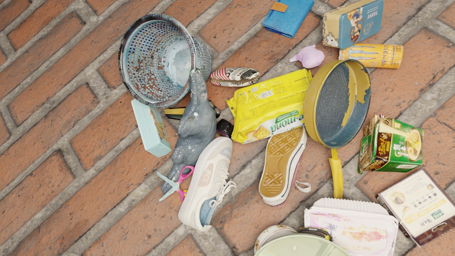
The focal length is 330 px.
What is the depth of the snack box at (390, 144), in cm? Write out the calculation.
Edges: (360, 144), (422, 144)
Physical size across the line of sight: about 13.6 cm
Size in the image = 422 - 360 = 62 px
Distance from the camera = focal length * physical size / size in the image = 330 * 13.6 / 62 = 72.4 cm
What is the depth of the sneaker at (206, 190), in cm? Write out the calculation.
Edges: (228, 137), (195, 229)
Physical size across the line of sight: about 24.1 cm
Size in the image = sqrt((228 - 195)^2 + (229 - 137)^2) = 98 px
Distance from the camera = focal length * physical size / size in the image = 330 * 24.1 / 98 = 81.2 cm
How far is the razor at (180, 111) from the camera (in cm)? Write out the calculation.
Edges: (164, 112), (219, 109)
Physical size across the line of sight: about 15.7 cm
Size in the image = sqrt((219 - 164)^2 + (112 - 109)^2) = 55 px
Distance from the camera = focal length * physical size / size in the image = 330 * 15.7 / 55 = 94.2 cm
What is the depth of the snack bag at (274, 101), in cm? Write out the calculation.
Edges: (226, 103), (312, 77)
Physical size across the line of sight: about 22.7 cm
Size in the image = sqrt((312 - 226)^2 + (103 - 77)^2) = 90 px
Distance from the camera = focal length * physical size / size in the image = 330 * 22.7 / 90 = 83.2 cm
